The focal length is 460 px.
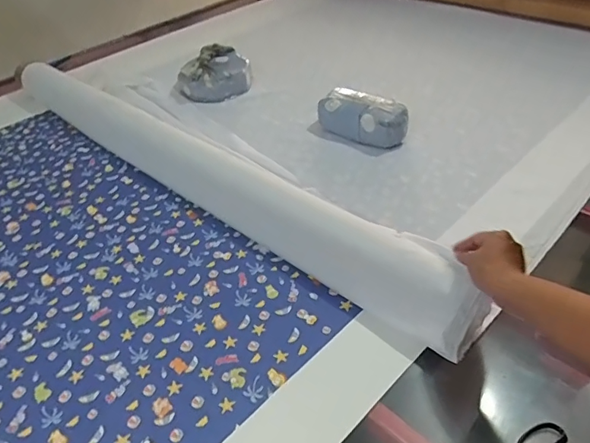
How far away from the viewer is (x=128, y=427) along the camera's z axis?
0.667 metres

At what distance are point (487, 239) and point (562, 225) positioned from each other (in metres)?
0.402

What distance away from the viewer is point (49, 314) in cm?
85.1

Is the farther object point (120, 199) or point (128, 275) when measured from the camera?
point (120, 199)

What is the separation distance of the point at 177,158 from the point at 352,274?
22.11 inches

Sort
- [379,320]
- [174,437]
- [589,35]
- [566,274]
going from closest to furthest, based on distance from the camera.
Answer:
[174,437] < [379,320] < [566,274] < [589,35]

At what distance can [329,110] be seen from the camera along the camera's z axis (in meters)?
1.238

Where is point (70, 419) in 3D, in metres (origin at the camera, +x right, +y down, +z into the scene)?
(-0.334, 0.295, 0.680)

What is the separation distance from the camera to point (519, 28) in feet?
6.264

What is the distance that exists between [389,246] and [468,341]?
199 millimetres

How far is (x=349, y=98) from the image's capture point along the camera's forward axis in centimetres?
122.9

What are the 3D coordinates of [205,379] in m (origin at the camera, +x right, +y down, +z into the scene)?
(-0.142, 0.249, 0.720)

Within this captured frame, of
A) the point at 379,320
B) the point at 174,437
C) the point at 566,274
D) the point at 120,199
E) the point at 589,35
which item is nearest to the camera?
the point at 174,437

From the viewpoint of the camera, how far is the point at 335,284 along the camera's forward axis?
2.690ft

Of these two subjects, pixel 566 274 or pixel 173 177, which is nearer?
pixel 173 177

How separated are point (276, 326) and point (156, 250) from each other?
336 mm

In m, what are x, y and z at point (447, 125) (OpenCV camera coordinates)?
(0.420, -0.265, 1.257)

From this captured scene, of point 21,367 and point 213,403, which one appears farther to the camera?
point 21,367

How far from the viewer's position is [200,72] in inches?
58.01

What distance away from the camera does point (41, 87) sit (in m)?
1.508

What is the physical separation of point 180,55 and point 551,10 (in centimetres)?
155.1

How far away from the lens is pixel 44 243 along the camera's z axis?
101.1cm

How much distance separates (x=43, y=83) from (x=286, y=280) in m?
1.162
